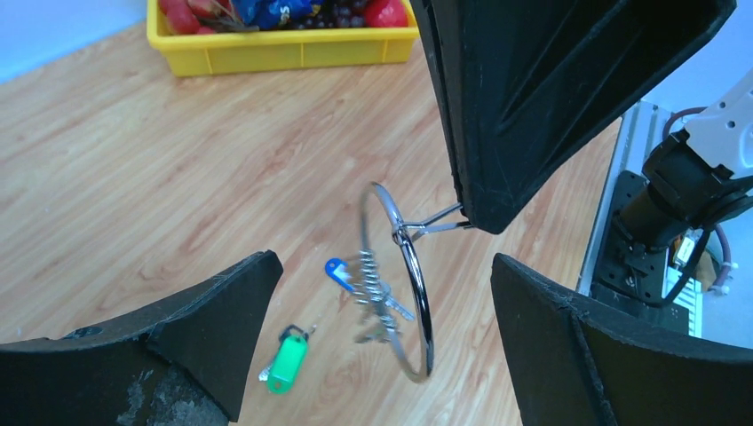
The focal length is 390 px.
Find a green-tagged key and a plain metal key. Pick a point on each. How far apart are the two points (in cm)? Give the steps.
Green-tagged key: pixel (286, 364), depth ≈ 32.2 cm
Plain metal key: pixel (382, 305), depth ≈ 36.0 cm
Offset across the image ≈ 9.0 cm
Depth offset = 36.0 − 32.2 = 3.8 cm
Total distance = √(offset across the image² + depth offset²) = √(9.0² + 3.8²) = 9.8 cm
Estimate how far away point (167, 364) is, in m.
0.077
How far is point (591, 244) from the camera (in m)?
0.453
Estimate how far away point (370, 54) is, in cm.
57.7
